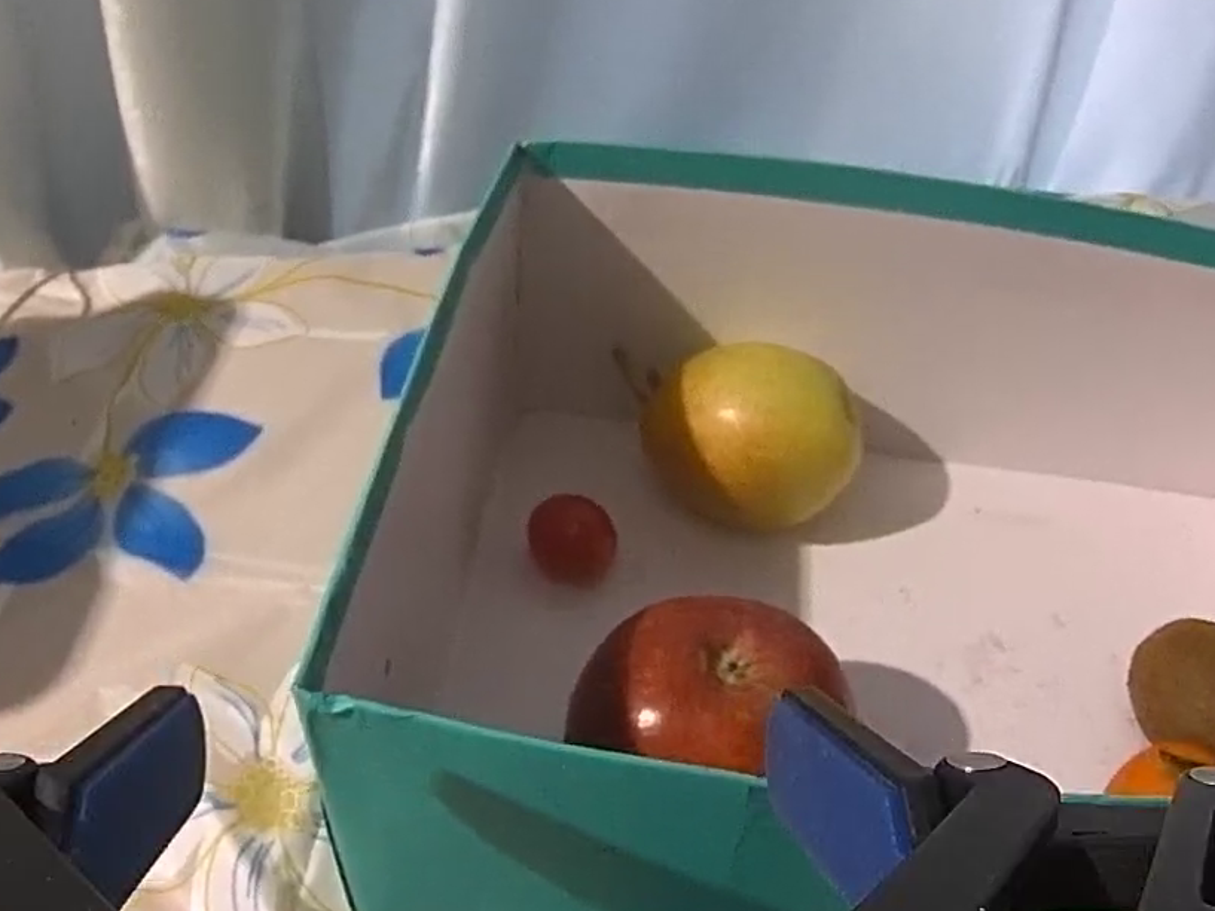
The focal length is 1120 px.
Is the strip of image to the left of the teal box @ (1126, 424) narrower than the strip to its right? no
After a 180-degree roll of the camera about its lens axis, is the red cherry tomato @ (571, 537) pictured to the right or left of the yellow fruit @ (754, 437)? right
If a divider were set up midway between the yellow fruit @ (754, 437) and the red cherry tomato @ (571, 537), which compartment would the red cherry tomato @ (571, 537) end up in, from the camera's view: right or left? left
